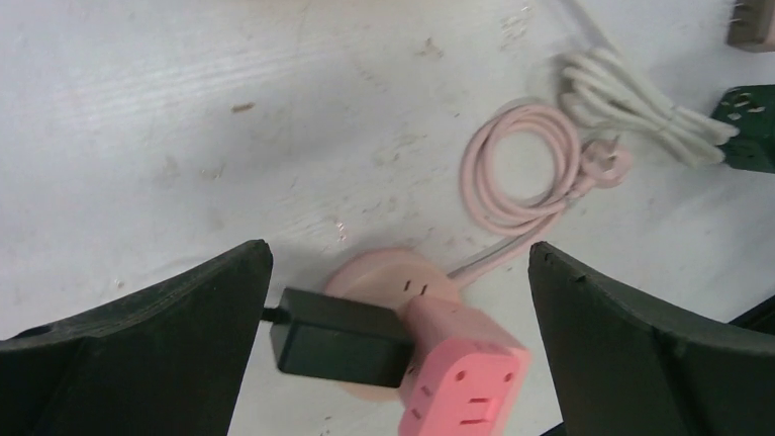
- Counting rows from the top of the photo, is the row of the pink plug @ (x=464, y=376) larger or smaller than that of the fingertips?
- larger
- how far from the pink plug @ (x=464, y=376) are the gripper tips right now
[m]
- 0.097 m
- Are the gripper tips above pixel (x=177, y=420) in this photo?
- yes
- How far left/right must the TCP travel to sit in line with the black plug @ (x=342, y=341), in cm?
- 3.1 cm left
